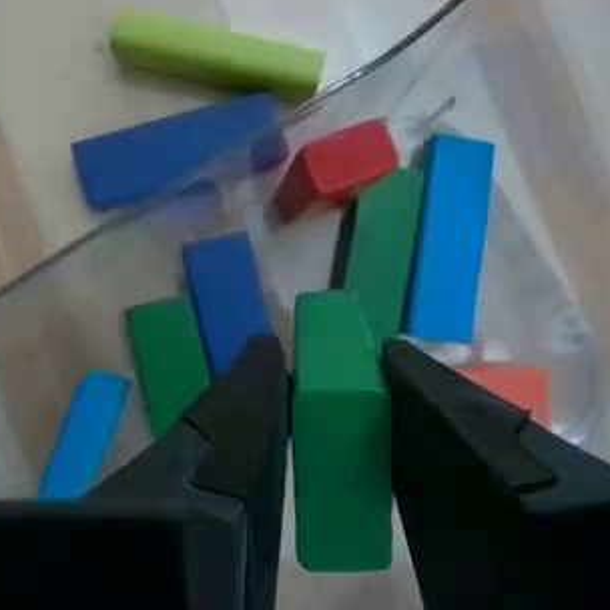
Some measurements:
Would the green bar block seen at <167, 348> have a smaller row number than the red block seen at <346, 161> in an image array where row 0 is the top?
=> no
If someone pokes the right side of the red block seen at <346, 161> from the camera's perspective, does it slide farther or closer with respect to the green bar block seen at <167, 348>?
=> closer
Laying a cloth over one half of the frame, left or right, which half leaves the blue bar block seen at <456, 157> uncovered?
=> left
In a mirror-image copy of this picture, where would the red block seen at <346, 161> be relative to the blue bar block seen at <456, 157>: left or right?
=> right
